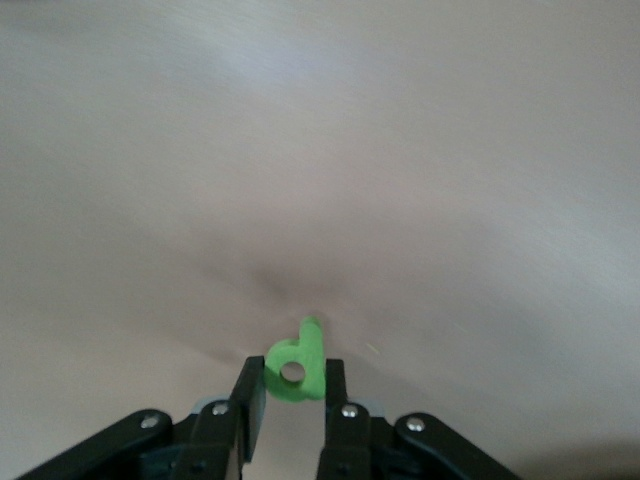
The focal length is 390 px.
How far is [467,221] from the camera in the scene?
0.527 feet

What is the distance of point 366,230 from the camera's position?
0.16 m

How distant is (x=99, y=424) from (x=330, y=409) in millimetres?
138

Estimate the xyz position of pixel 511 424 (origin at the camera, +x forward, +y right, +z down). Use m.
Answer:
(0.179, 0.088, 0.086)

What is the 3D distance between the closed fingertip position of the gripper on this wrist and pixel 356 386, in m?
0.03

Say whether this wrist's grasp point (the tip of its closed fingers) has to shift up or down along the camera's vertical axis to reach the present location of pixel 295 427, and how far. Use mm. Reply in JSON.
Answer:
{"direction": "down", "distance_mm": 30}

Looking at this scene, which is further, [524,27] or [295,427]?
[295,427]

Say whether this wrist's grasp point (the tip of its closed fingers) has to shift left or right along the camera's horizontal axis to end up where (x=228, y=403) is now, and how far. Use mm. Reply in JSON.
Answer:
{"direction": "left", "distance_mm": 18}

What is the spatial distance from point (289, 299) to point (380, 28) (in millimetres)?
116

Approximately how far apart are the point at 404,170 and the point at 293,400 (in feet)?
0.34

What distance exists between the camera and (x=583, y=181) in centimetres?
15.5

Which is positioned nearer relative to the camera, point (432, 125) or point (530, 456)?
point (432, 125)

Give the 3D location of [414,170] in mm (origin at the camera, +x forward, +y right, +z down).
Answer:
(158, 37, -29)

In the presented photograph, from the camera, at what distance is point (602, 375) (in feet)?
0.56

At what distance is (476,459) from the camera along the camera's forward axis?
0.10 metres

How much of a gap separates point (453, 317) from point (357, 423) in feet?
0.26

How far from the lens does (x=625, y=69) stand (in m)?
0.15

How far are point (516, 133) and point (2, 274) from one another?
0.23 m

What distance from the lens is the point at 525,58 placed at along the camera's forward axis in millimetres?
147

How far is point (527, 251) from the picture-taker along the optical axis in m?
0.16

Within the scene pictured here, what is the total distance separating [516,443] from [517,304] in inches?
2.75

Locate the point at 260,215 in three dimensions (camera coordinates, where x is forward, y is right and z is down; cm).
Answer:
(16.4, -2.6, -1.1)

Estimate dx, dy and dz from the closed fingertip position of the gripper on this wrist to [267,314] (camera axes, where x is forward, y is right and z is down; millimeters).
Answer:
(9, -14, -27)

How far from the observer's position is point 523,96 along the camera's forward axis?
150mm

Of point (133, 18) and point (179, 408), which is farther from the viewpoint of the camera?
point (179, 408)
